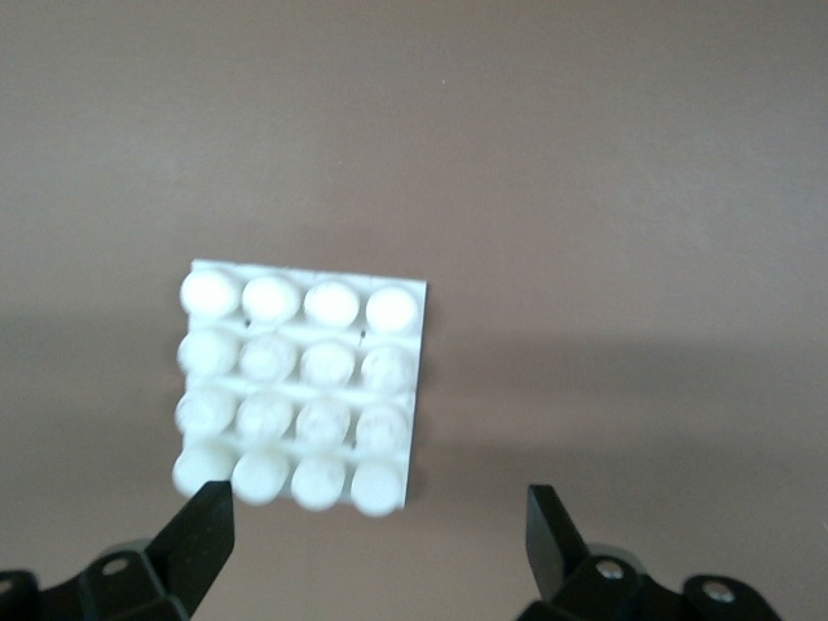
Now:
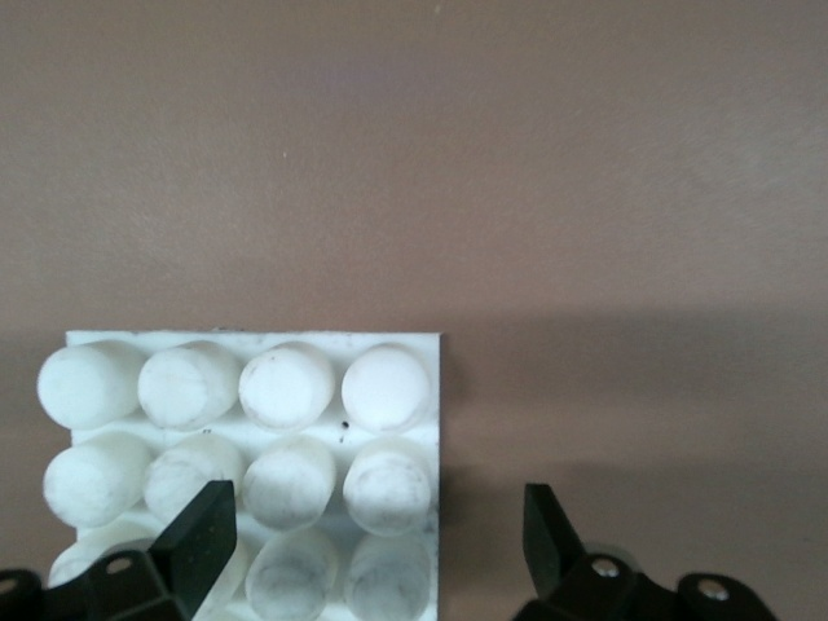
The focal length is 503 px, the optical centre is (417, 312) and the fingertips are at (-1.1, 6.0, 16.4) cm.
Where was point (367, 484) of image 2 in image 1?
[375, 365]
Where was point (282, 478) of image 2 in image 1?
[325, 358]
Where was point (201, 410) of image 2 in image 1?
[280, 313]
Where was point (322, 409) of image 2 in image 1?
[352, 320]
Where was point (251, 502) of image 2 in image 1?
[305, 372]
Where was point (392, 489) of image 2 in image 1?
[390, 371]
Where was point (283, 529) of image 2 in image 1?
[323, 390]
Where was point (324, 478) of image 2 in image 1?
[349, 361]
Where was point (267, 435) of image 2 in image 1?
[314, 335]
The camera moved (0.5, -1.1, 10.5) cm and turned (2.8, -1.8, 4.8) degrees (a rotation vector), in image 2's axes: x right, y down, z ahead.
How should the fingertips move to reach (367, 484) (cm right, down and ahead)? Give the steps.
Match in image 1: (375, 365)
Lens distortion: small
Without the rotation = (375, 365) rotated by (-2.8, 1.8, -4.8) degrees = (396, 393)
Disparity in y = 393 - 484 = -91 px
Pixels from centre = 393 - 312 = 81 px
Depth = (focal length × move down - pixels from centre × move ahead) / disparity = (503 × (-1.1) - 81 × 10.5) / (-91) = (-553.3 - 850.5) / (-91) = -1403.8 / (-91) = 15.4 cm
Right of the camera = (x - centre x) × depth / focal length = (367 - 417) × 15.4 / 503 = -1.5 cm
Down from the camera = (y - centre y) × depth / focal length = (484 - 312) × 15.4 / 503 = 5.3 cm
Offset = (right, down, depth) - fingertips = (-1.5, 5.3, 15.4) - (-1.1, 6.0, 16.4) = (-0.4, -0.7, -1.0) cm
Between the fingers? yes
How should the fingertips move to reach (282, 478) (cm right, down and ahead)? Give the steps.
Match in image 1: (325, 358)
Lens distortion: small
Without the rotation = (325, 358) rotated by (-2.8, 1.8, -4.8) degrees = (346, 389)
Disparity in y = 389 - 478 = -89 px
Pixels from centre = 389 - 312 = 77 px
Depth = (focal length × move down - pixels from centre × move ahead) / disparity = (503 × (-1.1) - 77 × 10.5) / (-89) = (-553.3 - 808.5) / (-89) = -1361.8 / (-89) = 15.3 cm
Right of the camera = (x - centre x) × depth / focal length = (282 - 417) × 15.3 / 503 = -4.1 cm
Down from the camera = (y - centre y) × depth / focal length = (478 - 312) × 15.3 / 503 = 5.0 cm
Offset = (right, down, depth) - fingertips = (-4.1, 5.0, 15.3) - (-1.1, 6.0, 16.4) = (-3.0, -1.0, -1.1) cm
Between the fingers? maybe
